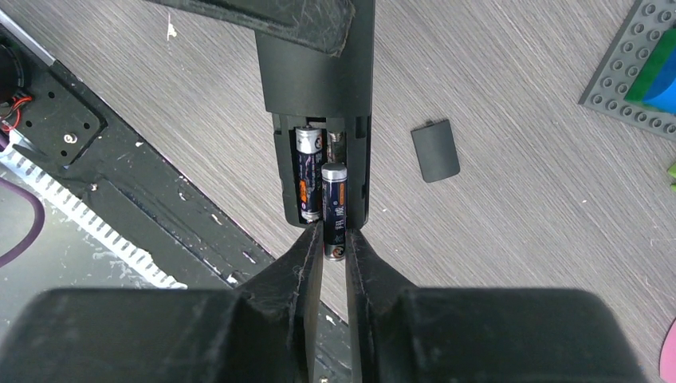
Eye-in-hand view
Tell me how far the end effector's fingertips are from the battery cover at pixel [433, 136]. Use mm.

Looks like 222 mm.

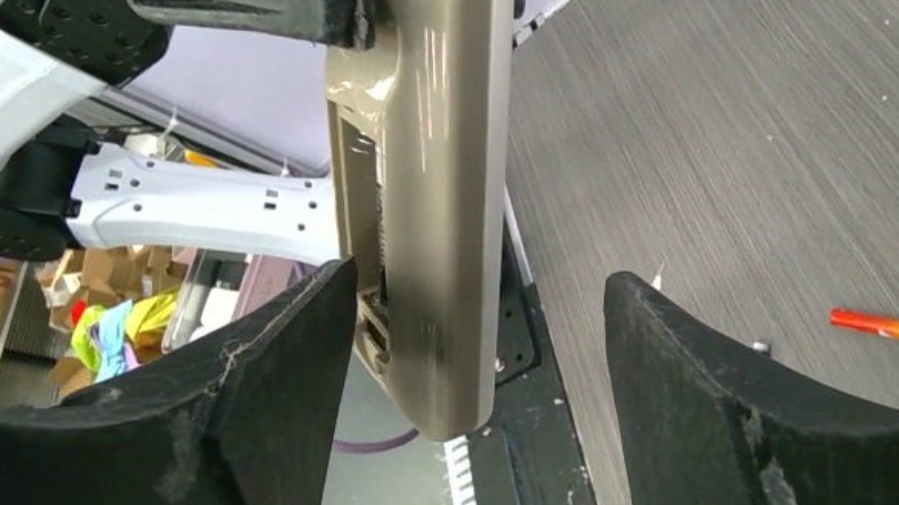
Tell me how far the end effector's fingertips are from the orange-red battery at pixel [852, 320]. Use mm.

Looks like 308 mm.

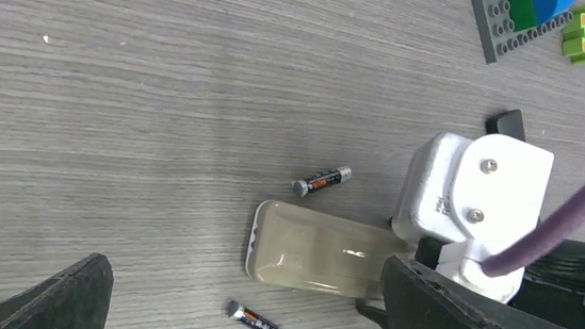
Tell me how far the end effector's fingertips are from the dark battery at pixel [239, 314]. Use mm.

Looks like 127 mm.

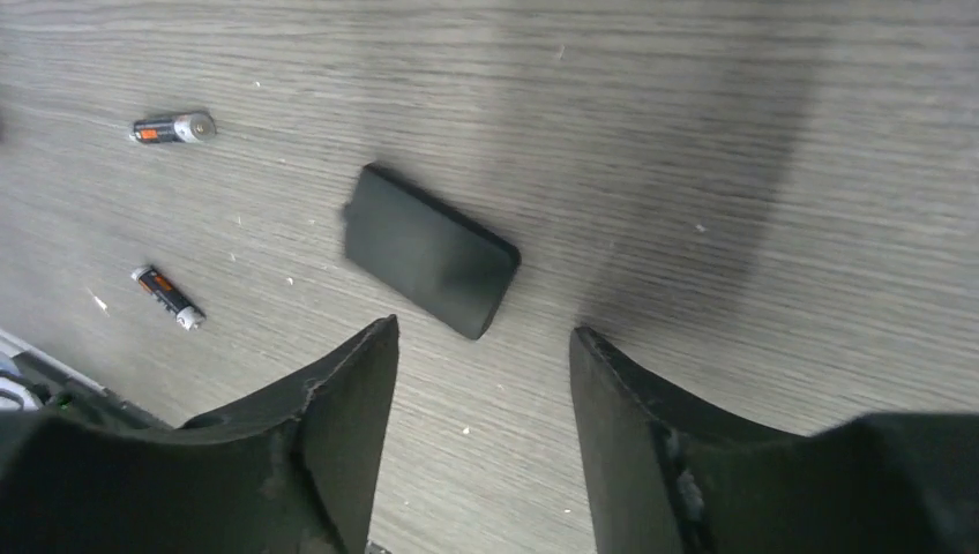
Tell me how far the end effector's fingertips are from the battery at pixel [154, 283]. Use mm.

Looks like 199 mm.

